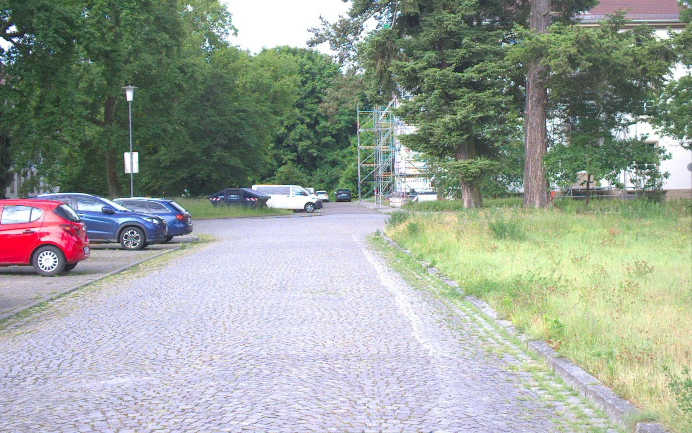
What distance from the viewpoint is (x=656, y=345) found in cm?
1037

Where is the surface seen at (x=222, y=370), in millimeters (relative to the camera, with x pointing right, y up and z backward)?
(-1050, -1369, -10747)

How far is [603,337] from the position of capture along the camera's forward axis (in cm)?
1150

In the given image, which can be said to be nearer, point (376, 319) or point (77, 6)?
point (376, 319)

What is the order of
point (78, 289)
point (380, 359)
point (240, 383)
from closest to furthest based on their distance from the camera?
point (240, 383) → point (380, 359) → point (78, 289)

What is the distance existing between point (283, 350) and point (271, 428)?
156 inches

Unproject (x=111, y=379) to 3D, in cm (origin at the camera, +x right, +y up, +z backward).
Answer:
(-197, -141, -1044)

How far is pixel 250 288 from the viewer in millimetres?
19630

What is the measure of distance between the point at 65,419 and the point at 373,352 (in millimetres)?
3982

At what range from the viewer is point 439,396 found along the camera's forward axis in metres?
9.42

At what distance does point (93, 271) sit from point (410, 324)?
13168 mm

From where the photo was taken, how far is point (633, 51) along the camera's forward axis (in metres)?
41.9

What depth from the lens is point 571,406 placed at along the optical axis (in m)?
9.18

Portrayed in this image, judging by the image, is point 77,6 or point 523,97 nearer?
point 523,97

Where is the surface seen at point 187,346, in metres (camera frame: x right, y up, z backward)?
(-1.56, -1.33, -12.32)

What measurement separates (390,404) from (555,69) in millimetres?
37706

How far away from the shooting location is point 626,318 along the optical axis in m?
12.4

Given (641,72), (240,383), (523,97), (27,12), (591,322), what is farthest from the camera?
(27,12)

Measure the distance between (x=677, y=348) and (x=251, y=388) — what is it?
3.77m

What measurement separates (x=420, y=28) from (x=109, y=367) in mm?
38419

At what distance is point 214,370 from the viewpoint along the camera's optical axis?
10746mm

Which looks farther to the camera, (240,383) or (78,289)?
(78,289)

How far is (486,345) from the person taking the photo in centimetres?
1267
